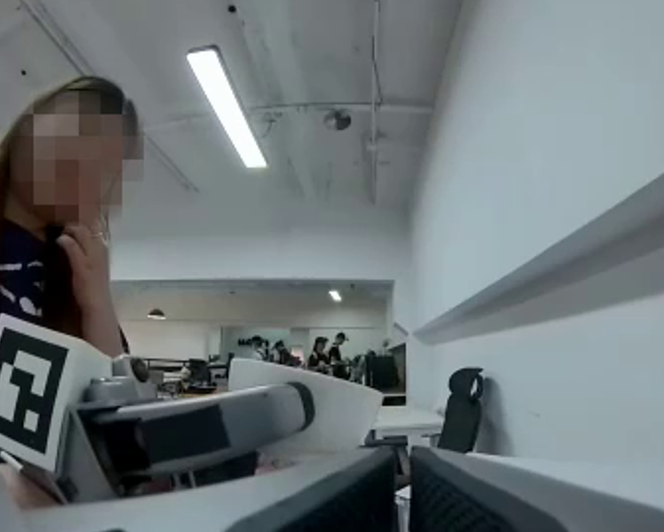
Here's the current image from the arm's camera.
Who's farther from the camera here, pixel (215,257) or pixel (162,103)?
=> pixel (215,257)
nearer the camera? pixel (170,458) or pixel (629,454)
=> pixel (170,458)
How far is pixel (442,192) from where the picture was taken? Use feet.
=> 6.1
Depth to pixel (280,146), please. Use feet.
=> 10.2
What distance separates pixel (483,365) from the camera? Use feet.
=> 4.6
